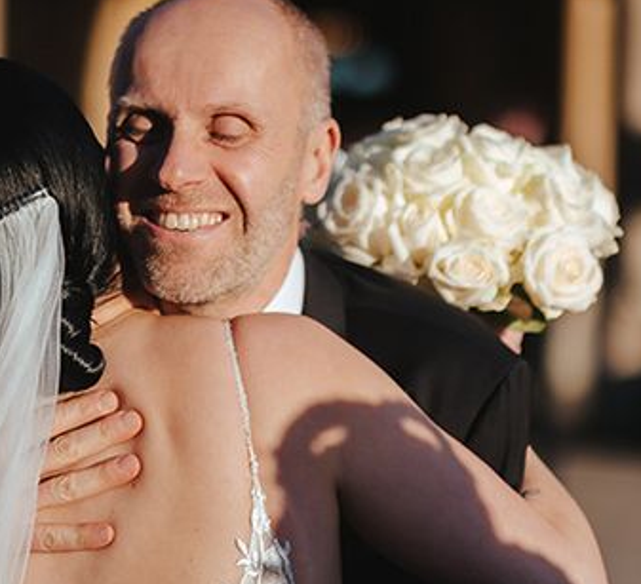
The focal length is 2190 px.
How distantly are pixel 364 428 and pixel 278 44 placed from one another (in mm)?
464

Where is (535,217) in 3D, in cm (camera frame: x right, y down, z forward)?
(30, -10, 303)

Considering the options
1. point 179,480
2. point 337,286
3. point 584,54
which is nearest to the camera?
point 179,480

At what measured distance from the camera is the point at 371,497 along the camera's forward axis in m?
2.35

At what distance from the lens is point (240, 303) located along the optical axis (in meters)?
2.59

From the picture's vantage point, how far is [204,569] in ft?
7.50

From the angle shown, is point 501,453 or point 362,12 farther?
point 362,12

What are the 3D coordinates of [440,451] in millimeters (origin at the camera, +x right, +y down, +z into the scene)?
(129, 173, 2371)

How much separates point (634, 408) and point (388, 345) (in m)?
9.98

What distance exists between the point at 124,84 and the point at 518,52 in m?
14.3

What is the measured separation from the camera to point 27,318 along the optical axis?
233 centimetres

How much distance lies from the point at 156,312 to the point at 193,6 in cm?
35

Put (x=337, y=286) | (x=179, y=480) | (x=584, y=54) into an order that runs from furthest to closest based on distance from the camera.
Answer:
(x=584, y=54) → (x=337, y=286) → (x=179, y=480)

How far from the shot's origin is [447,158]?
307 centimetres

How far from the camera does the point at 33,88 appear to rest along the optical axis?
2.38 metres

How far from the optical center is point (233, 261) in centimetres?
249

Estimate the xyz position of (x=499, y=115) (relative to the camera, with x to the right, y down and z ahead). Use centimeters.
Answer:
(136, -134, 1666)

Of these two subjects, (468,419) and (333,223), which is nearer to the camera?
(468,419)

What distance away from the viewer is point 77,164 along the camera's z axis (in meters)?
2.37

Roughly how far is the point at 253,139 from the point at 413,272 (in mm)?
602

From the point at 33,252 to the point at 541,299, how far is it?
0.88 m

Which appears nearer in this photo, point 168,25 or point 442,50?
point 168,25

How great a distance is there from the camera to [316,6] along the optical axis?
17.4m
